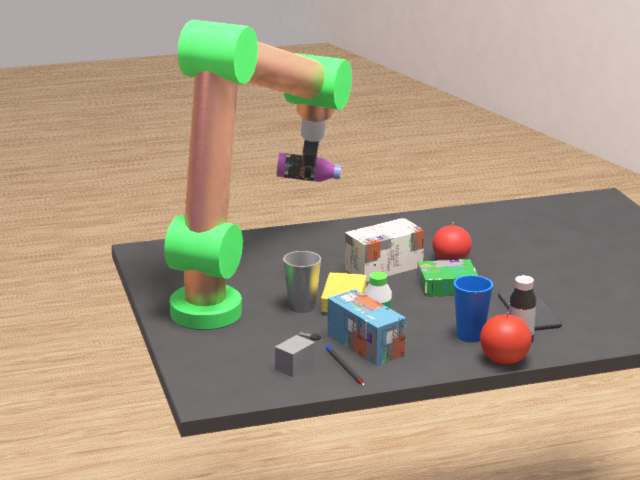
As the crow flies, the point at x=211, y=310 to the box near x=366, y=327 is 0.3 m.
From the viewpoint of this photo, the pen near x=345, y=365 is 2.3 m away.
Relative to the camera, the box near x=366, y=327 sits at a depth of 2.3 m.
